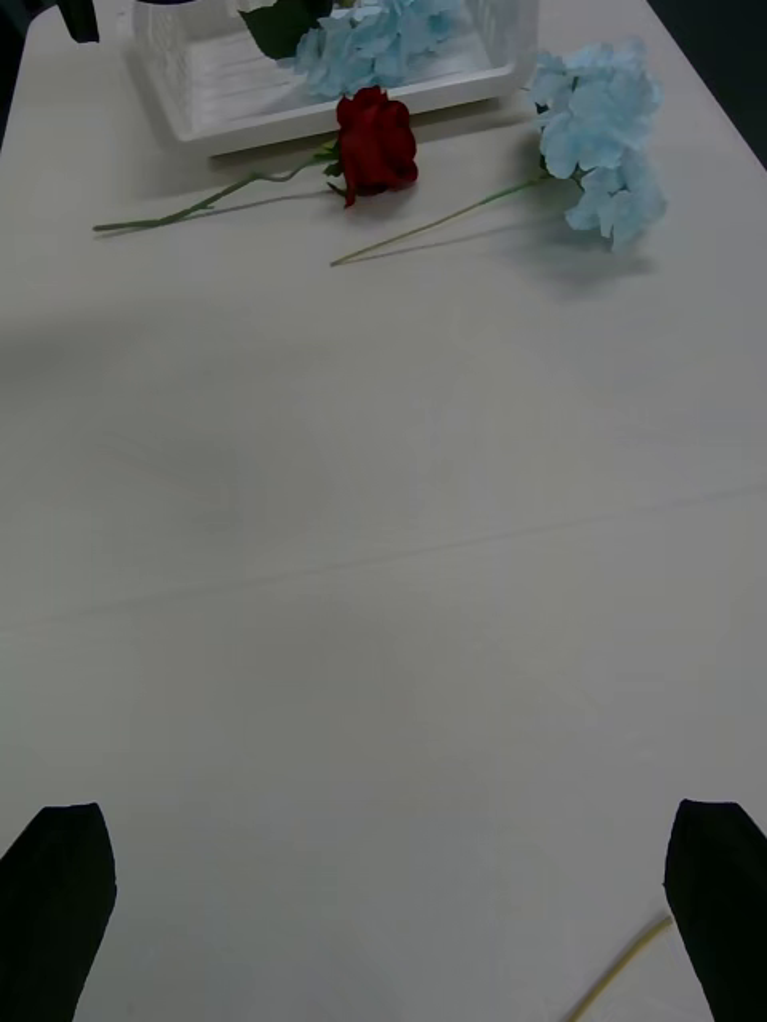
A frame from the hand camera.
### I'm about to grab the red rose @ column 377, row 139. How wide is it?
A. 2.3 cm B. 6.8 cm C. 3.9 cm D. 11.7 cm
B

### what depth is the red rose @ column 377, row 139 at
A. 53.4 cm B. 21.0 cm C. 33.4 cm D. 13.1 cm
A

